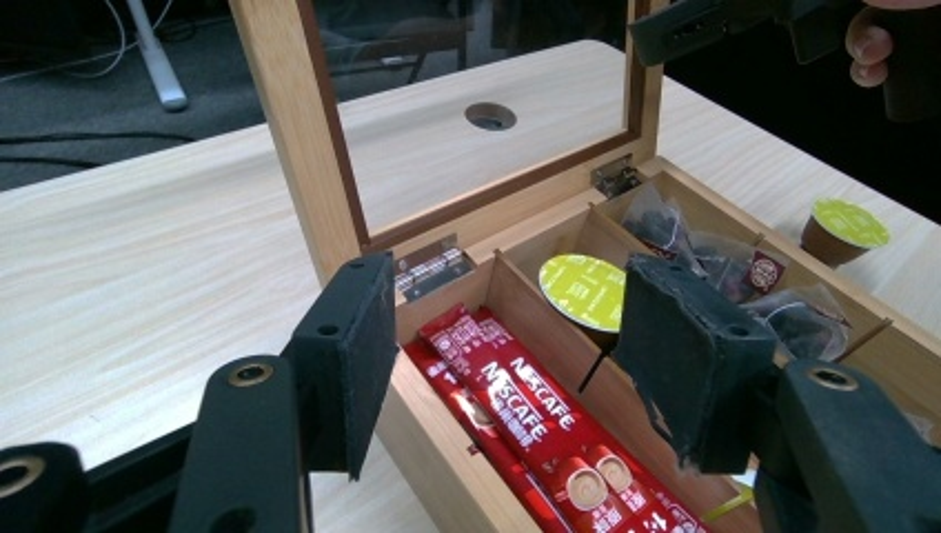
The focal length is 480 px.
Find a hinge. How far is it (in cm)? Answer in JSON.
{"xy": [436, 263], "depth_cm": 22.5}
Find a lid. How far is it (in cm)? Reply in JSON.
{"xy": [440, 156], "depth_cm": 22.1}
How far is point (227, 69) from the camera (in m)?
1.68
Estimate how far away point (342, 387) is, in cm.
7.3
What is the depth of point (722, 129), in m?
0.50
